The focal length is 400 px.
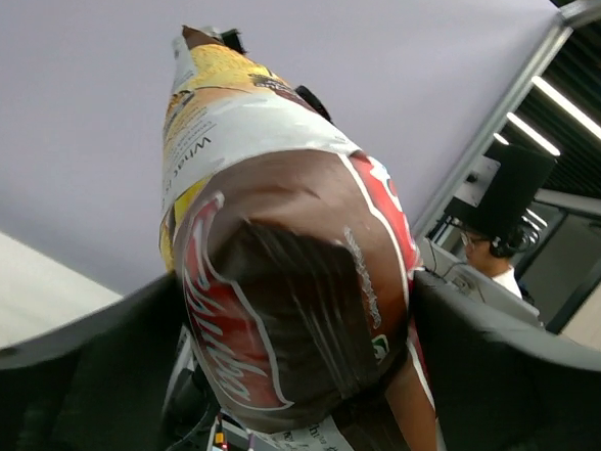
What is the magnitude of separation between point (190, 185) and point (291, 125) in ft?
0.131

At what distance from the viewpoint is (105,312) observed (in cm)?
10.1

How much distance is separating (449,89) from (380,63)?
171 mm

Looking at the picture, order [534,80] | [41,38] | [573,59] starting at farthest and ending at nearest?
[573,59]
[534,80]
[41,38]

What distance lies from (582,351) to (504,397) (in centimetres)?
1.7

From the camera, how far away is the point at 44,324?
562mm

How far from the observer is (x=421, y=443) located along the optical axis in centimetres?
13.2

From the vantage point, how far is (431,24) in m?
0.812

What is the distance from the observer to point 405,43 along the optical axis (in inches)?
32.00

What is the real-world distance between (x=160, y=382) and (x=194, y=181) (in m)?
0.064

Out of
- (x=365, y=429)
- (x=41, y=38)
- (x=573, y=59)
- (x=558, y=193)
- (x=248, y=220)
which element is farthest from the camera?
(x=558, y=193)

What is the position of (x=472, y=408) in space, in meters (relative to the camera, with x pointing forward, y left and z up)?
(0.094, -0.041, -0.044)

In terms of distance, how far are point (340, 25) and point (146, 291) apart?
31.00 inches

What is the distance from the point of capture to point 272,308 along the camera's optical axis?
0.110 m

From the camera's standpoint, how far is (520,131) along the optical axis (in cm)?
361.8

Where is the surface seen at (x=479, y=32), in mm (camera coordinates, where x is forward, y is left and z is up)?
(840, -381, 411)

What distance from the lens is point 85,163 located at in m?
0.766

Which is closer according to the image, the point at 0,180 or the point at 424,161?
the point at 0,180

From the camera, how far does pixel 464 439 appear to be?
98mm

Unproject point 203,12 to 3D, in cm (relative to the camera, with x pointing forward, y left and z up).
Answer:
(73.4, 17.7, 39.0)

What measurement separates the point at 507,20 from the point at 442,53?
0.166 meters

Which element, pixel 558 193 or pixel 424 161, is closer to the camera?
pixel 424 161

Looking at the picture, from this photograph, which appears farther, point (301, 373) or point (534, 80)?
point (534, 80)
